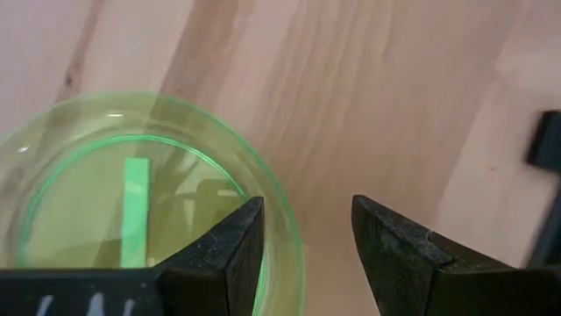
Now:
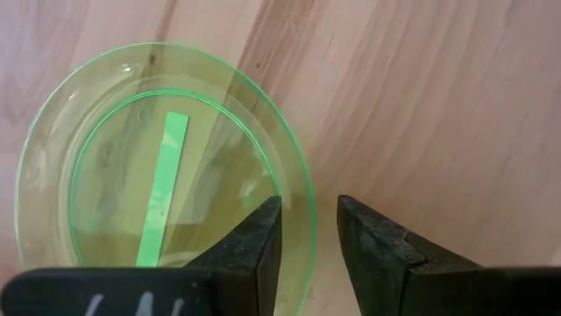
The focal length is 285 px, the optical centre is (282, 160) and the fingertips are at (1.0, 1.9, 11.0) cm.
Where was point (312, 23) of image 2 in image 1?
[229, 54]
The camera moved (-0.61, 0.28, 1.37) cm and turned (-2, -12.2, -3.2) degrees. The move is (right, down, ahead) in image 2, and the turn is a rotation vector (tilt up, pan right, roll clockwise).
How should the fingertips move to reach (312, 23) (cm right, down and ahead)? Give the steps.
Match in image 1: (229, 54)
Lens distortion: small
Without the rotation = (229, 54) rotated by (2, 12.2, 3.2) degrees = (296, 43)
Disparity in y = 43 - 23 = 20 px
Pixels from centre = 43 - 160 = -117 px
Depth = (focal length * move down - pixels from centre * move ahead) / disparity = (285 * 0.28 - (-117) * 1.37) / 20 = (79.8 - (-160.29)) / 20 = 240.09 / 20 = 12.0 cm
Right of the camera = (x - centre x) * depth / focal length = (312 - 282) * 12.0 / 285 = 1.3 cm
Down from the camera = (y - centre y) * depth / focal length = (23 - 160) * 12.0 / 285 = -5.8 cm
From the fingertips = (right, down, depth) - fingertips = (1.3, -5.8, 12.0) - (1.0, 1.9, 11.0) = (0.3, -7.7, 1.0) cm
Between the fingers? no
